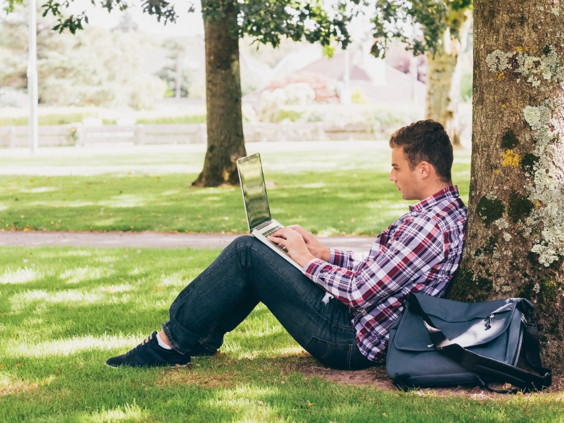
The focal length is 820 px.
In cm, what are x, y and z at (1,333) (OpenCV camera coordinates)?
(-166, 72, 478)

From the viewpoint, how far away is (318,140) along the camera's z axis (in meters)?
41.2

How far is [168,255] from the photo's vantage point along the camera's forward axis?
8.13 meters

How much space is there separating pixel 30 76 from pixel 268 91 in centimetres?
2225

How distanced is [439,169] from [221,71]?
463 inches

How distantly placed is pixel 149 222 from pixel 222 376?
24.1 ft

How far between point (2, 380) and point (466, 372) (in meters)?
2.13

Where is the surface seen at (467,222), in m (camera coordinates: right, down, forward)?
(0.89, 0.06, 3.99)

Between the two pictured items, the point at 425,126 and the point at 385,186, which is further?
the point at 385,186

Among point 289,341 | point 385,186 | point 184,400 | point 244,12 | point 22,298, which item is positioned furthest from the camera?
point 385,186

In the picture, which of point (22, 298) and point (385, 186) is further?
point (385, 186)

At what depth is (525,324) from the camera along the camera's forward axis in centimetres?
354

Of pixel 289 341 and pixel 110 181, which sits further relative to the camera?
pixel 110 181

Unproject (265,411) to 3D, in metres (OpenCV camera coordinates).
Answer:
(-0.07, 0.82, 3.37)

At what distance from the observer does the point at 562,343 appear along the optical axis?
3838 mm

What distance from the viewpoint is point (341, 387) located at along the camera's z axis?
3.72m

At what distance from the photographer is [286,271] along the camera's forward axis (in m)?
3.78

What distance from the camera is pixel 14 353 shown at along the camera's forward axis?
4.33 m

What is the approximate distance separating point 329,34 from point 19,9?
4268cm

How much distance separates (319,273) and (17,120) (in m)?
42.9

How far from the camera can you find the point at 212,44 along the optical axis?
15.0 m

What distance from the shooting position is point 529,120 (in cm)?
384

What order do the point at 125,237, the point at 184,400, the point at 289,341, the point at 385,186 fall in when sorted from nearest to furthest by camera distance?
the point at 184,400, the point at 289,341, the point at 125,237, the point at 385,186
